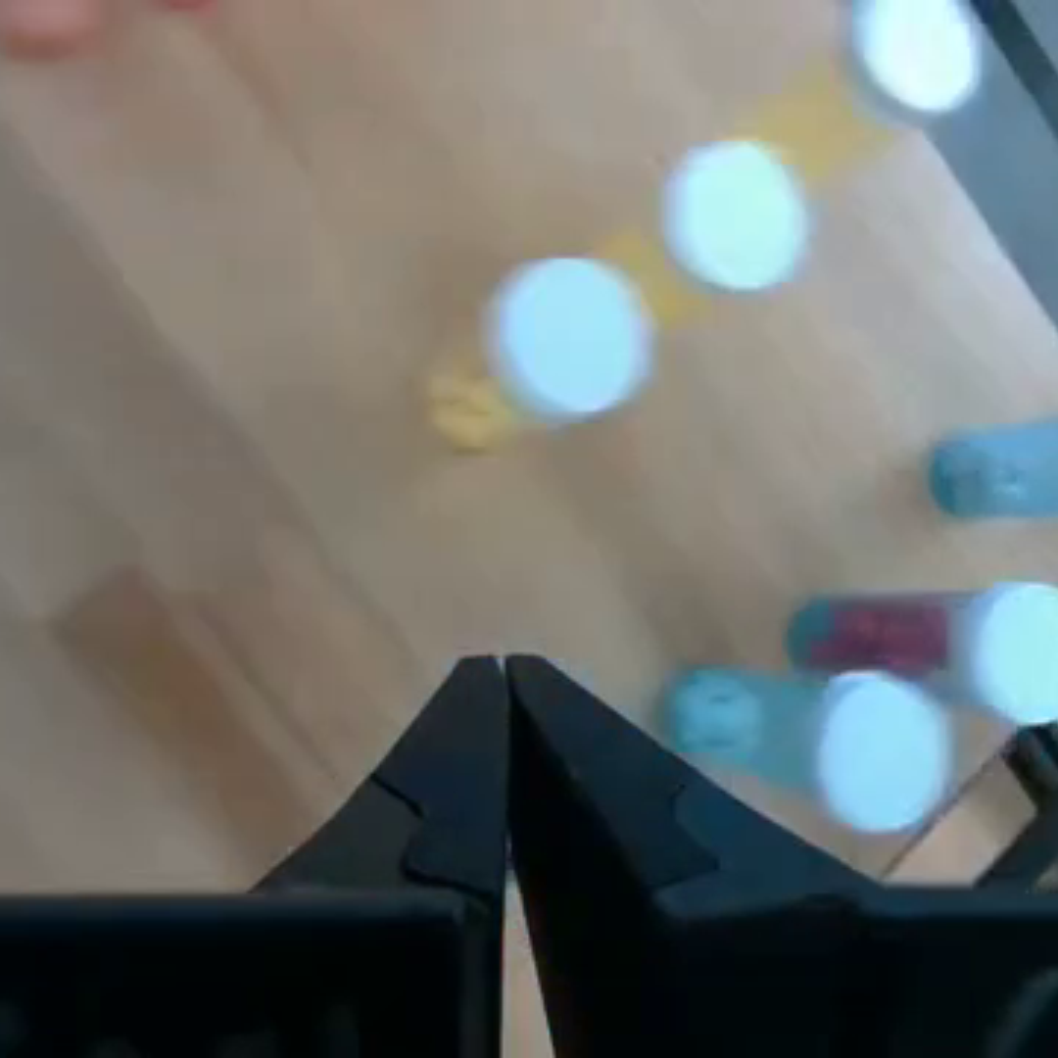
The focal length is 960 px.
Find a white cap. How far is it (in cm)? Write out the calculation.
Position in the image: (736, 216)
Opposite edges: (736, 142), (736, 289)
Size in the image = 289 - 142 = 147 px
Physical size ≈ 2.6 cm
Depth = focal length * physical size / size in the image = 960 * 2.6 / 147 = 17.0 cm
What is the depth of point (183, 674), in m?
0.34
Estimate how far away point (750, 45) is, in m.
0.24
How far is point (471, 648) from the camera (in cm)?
21.2
